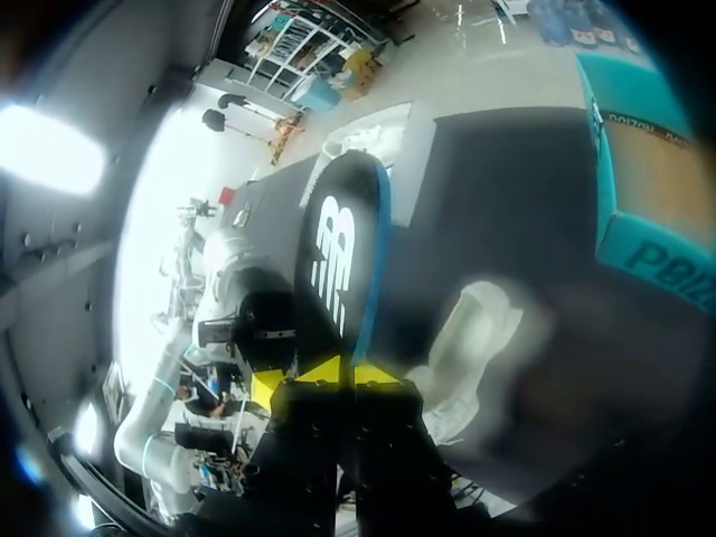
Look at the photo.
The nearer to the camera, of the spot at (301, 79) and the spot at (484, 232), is the spot at (484, 232).
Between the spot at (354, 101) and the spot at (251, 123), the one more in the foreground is the spot at (354, 101).
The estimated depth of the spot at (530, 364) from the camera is 0.25 meters.
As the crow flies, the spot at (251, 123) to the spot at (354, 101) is 2.42 meters.
